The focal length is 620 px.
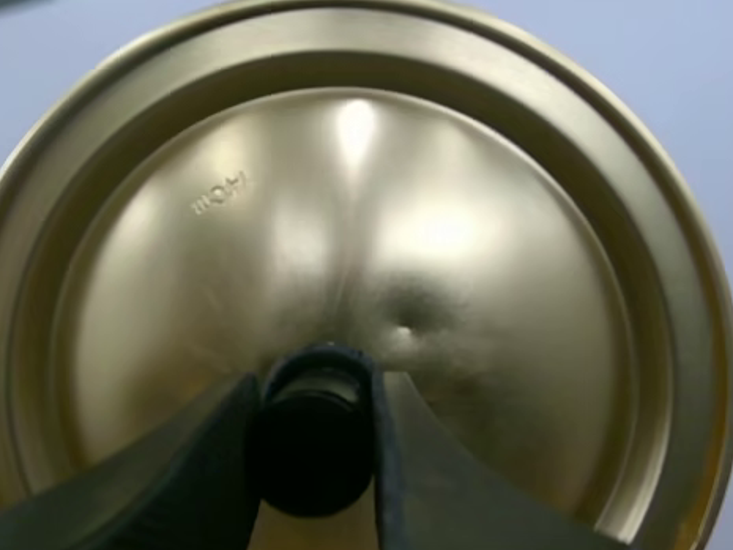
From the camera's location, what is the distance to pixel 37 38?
0.423 meters

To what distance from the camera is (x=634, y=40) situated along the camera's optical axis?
357 mm

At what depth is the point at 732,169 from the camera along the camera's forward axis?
1.140 ft

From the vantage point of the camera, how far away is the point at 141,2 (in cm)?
42.2

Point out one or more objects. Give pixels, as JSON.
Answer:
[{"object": "lid", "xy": [341, 216]}]

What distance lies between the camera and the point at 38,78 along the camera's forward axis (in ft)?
1.384

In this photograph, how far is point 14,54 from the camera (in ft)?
1.387

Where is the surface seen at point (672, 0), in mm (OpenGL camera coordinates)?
(181, 162, -347)

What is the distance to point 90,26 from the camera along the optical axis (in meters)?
0.422

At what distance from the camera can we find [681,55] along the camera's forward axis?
1.147 feet
